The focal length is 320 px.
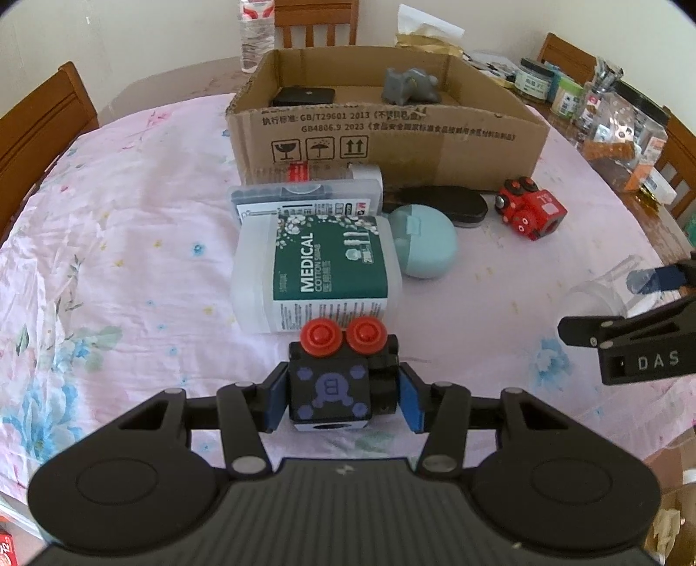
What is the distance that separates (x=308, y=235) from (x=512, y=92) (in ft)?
1.90

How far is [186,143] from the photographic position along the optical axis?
0.977 ft

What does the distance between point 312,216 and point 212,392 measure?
109mm

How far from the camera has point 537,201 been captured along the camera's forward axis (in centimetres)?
21.9

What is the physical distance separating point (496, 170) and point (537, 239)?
0.217 ft

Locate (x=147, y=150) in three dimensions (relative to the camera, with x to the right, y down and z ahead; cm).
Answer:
(-22.5, -16.1, 29.3)

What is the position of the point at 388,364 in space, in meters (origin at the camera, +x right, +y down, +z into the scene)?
(0.019, 0.031, 0.139)

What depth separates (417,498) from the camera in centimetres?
4.9

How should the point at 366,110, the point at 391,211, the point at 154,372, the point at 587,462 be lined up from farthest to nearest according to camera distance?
1. the point at 391,211
2. the point at 366,110
3. the point at 154,372
4. the point at 587,462

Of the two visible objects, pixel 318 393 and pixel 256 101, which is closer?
pixel 318 393

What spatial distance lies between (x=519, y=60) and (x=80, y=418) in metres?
1.83

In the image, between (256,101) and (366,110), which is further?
(256,101)

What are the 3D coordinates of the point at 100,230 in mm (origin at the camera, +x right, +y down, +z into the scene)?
(-212, -54, 219)

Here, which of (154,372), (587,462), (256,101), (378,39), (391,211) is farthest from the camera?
(378,39)

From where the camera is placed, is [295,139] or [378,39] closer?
[295,139]

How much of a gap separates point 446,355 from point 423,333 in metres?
0.02

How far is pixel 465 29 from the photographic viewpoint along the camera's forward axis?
3.234 ft

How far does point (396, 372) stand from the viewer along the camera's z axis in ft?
0.45

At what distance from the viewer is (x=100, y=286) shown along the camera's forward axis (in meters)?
0.19

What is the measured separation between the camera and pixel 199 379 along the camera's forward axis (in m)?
0.16

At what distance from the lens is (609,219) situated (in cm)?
26.2

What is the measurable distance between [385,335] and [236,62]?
0.66 m

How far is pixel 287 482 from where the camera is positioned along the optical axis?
0.05 metres
